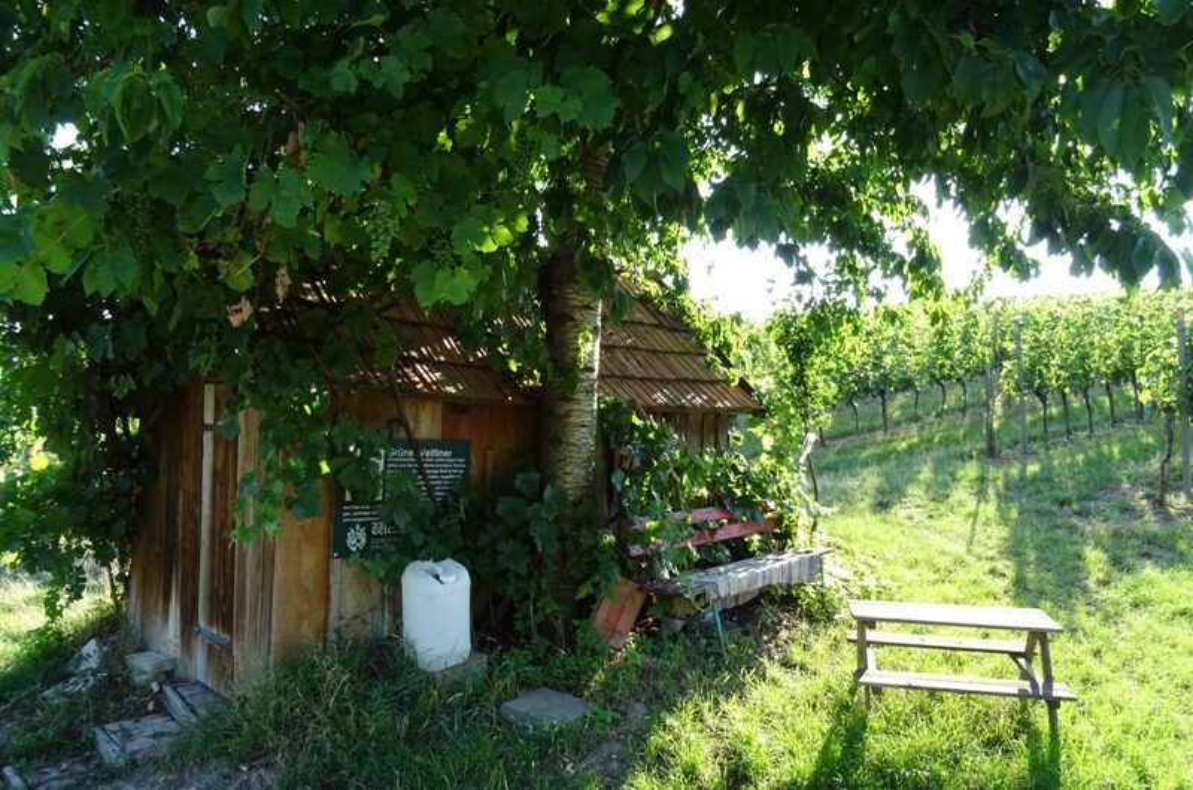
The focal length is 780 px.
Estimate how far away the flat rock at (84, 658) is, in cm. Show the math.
Edges: (97, 640), (74, 673)
Physical size ≈ 30.7 cm
Size in the image = √((97 - 74)² + (673 - 640)²) = 40 px
Depth = focal length × physical size / size in the image = 780 × 30.7 / 40 = 598.6 cm
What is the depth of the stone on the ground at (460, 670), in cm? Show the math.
Edges: (440, 682), (486, 654)
Physical size ≈ 33.7 cm
Size in the image = √((486 - 440)² + (682 - 654)²) = 54 px
Depth = focal length × physical size / size in the image = 780 × 33.7 / 54 = 486.8 cm
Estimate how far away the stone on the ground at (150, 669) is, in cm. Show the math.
Edges: (126, 667), (177, 667)
Physical size ≈ 36.9 cm
Size in the image = 177 - 126 = 51 px
Depth = focal length × physical size / size in the image = 780 × 36.9 / 51 = 564.4 cm
